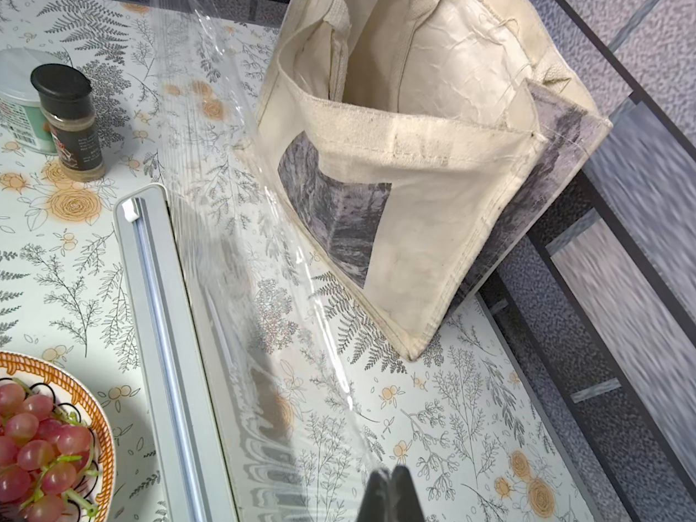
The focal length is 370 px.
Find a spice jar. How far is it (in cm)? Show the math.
Pixel: (64, 86)
Opposite edges: (50, 128), (94, 112)
Span in the image = √((94 - 50)² + (128 - 112)²) = 47 px
Actual span ≈ 4.2 cm
Distance from the camera = focal length × actual span / span in the image = 370 × 4.2 / 47 = 33.1 cm
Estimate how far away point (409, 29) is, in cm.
41.5
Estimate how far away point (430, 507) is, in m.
0.392
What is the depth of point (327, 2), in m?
0.261
